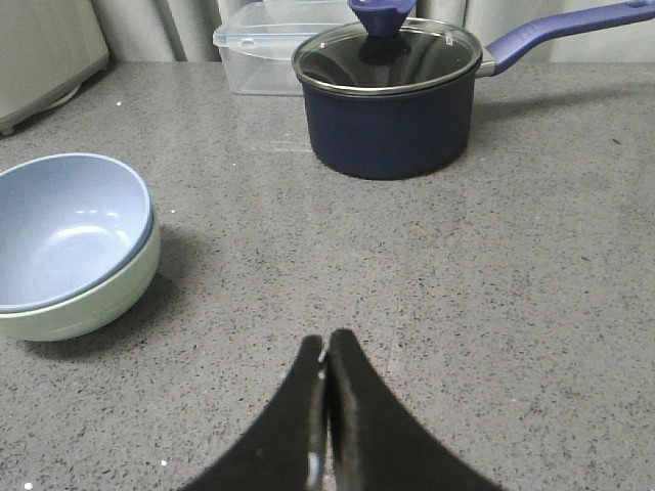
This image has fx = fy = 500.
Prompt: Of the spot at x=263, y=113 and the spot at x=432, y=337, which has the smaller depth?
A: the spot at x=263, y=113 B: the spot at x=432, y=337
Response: B

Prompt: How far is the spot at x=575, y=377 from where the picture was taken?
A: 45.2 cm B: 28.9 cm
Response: B

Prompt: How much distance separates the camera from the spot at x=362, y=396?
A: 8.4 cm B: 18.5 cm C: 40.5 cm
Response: A

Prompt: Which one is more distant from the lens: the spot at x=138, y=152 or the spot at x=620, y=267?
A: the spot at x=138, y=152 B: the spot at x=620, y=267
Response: A

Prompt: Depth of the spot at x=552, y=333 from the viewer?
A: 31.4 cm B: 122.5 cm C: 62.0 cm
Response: A

